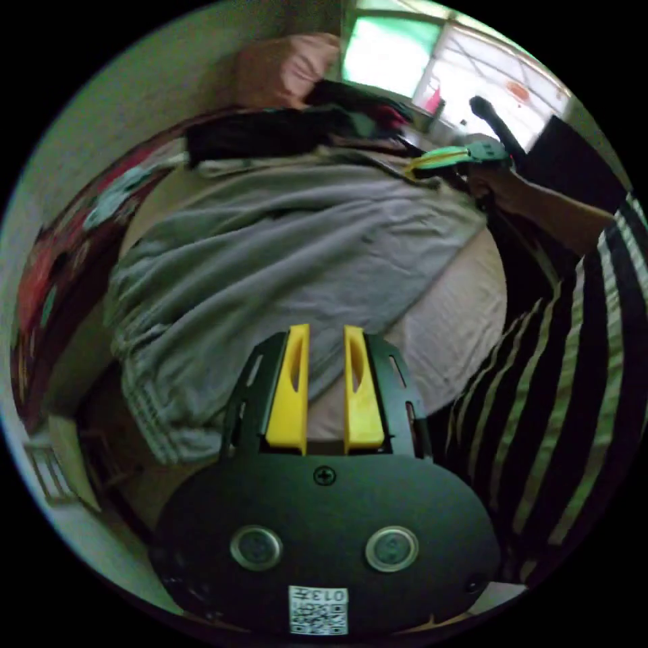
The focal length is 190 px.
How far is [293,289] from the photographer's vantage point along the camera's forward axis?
244mm

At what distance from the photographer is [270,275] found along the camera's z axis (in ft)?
0.755

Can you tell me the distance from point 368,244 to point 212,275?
24.3 centimetres

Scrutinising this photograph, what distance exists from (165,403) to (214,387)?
70 mm

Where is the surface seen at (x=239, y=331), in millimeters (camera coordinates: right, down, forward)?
(-107, 1, 215)

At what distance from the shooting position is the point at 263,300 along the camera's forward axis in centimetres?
22.6

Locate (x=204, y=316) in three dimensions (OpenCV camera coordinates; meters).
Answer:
(-0.147, -0.016, 0.199)

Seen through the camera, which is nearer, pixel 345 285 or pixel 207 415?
pixel 207 415

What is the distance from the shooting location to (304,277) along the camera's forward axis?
0.248 metres

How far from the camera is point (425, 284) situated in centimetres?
29.6

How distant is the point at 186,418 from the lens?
0.562ft

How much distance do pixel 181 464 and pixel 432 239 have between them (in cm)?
56.4

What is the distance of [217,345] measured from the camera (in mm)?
204

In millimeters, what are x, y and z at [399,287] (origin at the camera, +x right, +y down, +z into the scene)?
(112, -67, 281)

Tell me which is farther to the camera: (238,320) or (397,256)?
(397,256)

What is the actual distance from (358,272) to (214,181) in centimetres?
34.4

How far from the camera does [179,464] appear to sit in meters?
0.154

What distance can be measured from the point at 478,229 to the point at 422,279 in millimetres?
406

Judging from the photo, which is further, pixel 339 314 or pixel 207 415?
pixel 339 314

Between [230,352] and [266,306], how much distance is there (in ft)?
0.236

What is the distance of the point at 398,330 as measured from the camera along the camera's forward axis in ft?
0.879
